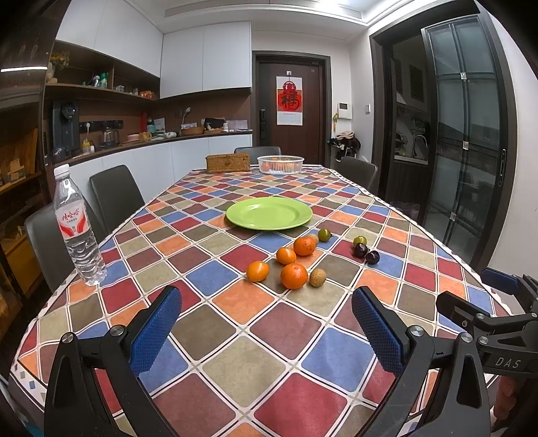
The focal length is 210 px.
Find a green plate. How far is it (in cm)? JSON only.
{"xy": [264, 213], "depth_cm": 55.8}
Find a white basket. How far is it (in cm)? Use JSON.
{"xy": [275, 164], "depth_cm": 103.1}
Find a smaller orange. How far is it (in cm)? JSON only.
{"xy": [256, 270], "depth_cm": 30.6}
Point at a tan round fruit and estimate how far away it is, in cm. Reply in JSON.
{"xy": [318, 275], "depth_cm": 29.5}
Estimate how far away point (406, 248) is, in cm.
38.9
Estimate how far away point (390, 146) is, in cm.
175.4
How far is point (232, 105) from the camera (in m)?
2.075
